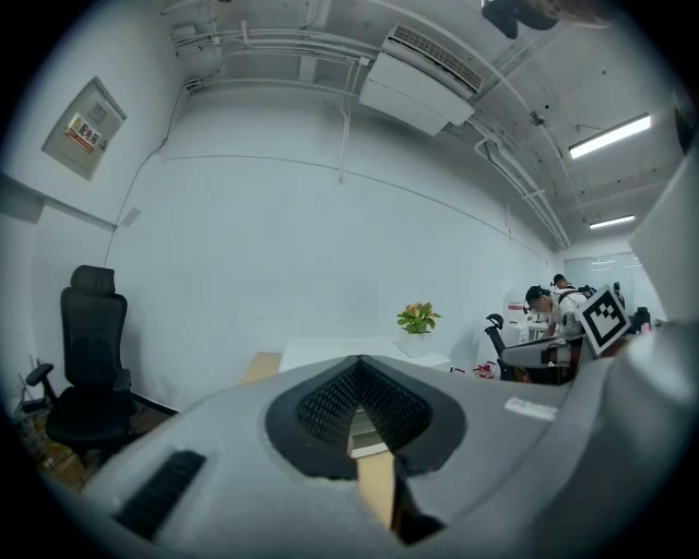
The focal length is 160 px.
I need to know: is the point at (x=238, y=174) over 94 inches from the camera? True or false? false
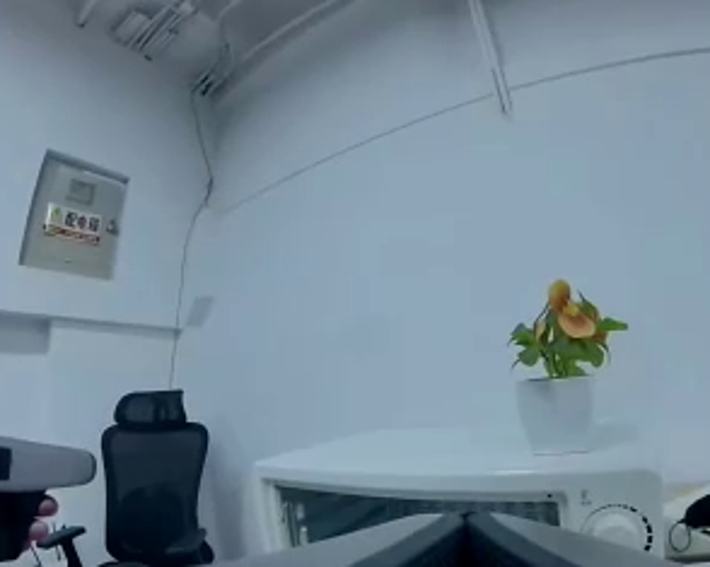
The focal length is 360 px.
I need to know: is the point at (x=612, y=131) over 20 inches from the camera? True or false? true
